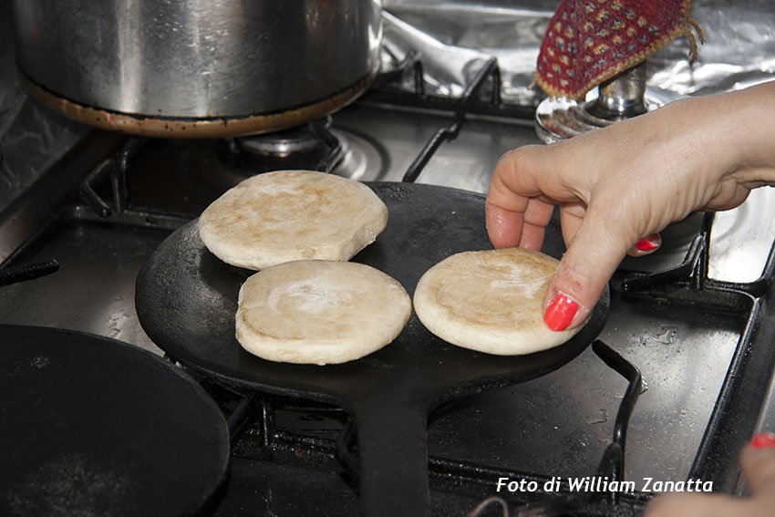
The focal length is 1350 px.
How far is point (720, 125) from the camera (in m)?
0.614
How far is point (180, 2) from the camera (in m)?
0.731
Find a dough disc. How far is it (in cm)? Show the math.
Pixel: (292, 220)
Edge pixels: (199, 227), (387, 211)
Size in the image = √((387 - 199)² + (227 - 211)²) = 189 px
True size ≈ 9.8 cm
Depth = focal length × true size / size in the image = 1350 × 9.8 / 189 = 70.0 cm
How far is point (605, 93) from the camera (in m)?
0.861
